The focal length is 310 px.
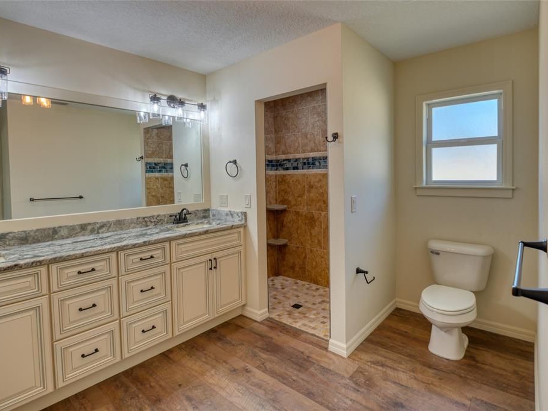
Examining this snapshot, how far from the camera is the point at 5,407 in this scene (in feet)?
5.50

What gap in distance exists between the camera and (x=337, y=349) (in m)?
2.29

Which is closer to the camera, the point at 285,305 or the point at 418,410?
the point at 418,410

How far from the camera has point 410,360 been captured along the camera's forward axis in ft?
7.10

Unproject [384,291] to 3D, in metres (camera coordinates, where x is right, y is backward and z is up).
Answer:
(1.03, -2.82, -0.80)

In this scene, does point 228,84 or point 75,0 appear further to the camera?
point 228,84

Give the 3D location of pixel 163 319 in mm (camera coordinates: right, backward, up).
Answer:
(-834, -2340, -858)

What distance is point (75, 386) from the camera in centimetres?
197

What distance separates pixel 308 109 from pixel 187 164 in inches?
63.0

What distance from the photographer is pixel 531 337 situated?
2324 mm

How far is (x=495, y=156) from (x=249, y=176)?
6.78 ft

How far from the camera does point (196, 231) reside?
2504 mm

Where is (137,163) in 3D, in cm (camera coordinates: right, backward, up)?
(-120, -274, 37)

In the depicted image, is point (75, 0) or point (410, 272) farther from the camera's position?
point (410, 272)

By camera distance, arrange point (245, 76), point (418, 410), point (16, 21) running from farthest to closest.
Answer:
point (245, 76)
point (16, 21)
point (418, 410)

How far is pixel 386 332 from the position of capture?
8.40 feet

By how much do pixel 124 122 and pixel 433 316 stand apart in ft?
9.41

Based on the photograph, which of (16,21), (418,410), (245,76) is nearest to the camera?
(418,410)

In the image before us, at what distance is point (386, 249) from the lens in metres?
2.83

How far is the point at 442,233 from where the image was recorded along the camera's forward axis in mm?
2688

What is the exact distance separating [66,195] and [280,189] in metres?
2.36

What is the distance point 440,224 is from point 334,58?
5.58ft

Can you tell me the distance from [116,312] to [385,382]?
1.82 m
